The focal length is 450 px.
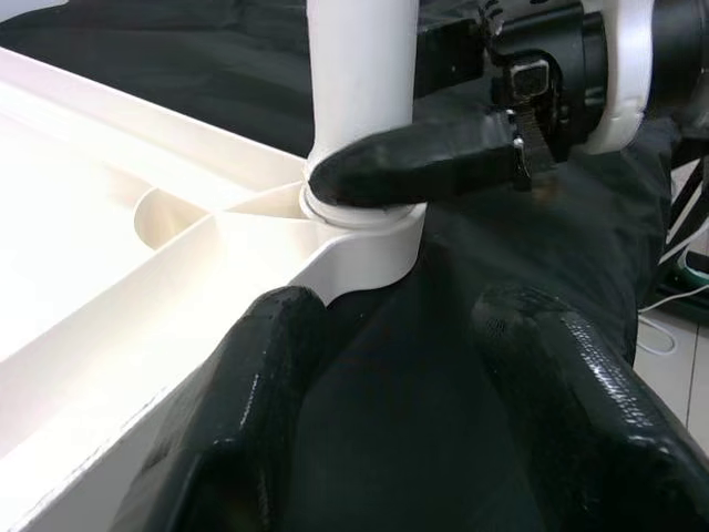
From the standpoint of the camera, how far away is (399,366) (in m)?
0.191

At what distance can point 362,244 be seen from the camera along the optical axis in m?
0.182

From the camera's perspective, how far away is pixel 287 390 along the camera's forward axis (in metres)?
0.070

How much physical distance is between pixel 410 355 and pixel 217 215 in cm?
10.4

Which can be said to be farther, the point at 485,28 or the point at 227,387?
the point at 485,28

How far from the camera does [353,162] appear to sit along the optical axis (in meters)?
0.152

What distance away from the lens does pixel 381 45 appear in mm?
145

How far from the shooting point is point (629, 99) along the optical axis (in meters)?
0.146

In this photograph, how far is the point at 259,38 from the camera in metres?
0.463

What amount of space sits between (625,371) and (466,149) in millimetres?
97

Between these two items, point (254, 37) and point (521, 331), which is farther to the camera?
point (254, 37)

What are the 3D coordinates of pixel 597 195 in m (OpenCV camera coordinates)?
(0.142, -0.042, 0.273)

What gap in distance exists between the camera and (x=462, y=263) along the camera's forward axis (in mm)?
234

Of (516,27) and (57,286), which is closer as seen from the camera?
(516,27)

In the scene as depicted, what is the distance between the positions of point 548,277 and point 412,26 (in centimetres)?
14.0

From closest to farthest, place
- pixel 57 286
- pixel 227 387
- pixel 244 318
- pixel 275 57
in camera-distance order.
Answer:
pixel 227 387 → pixel 244 318 → pixel 57 286 → pixel 275 57

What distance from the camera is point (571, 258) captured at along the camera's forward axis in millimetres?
238

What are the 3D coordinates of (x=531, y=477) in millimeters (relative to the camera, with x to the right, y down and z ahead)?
(28, 35, 74)

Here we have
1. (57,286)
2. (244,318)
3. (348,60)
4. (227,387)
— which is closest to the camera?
(227,387)

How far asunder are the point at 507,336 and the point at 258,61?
41.2cm

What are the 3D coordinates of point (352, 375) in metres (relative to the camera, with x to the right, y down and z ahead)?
(-0.003, 0.046, 0.188)

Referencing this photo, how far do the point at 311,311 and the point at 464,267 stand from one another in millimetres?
155
